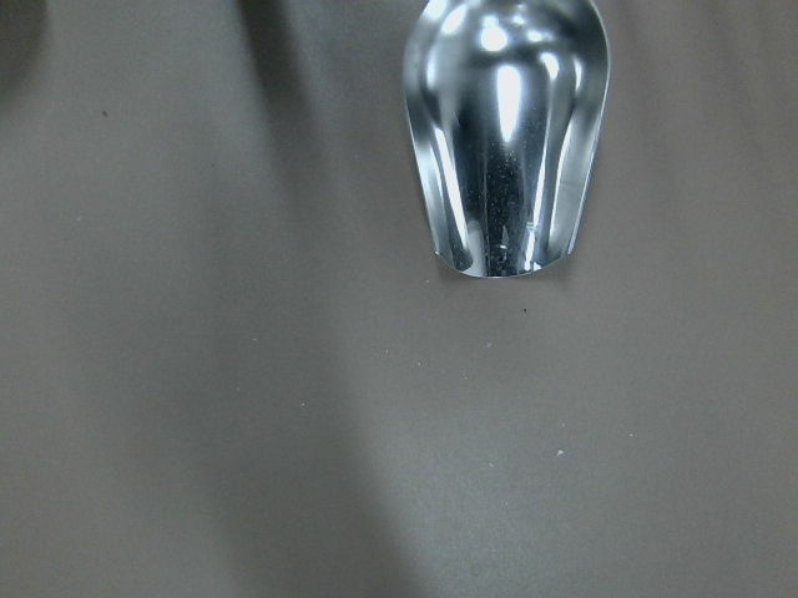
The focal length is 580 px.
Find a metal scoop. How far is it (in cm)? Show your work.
Pixel: (505, 75)
Edges: (413, 138), (596, 138)
Size in the image = 596 - 413 = 183 px
True size ≈ 9.2 cm
Distance = focal length · true size / size in the image = 580 · 9.2 / 183 = 29.2 cm
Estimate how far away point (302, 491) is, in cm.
31.6
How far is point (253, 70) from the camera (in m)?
0.310
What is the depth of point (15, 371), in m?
0.316
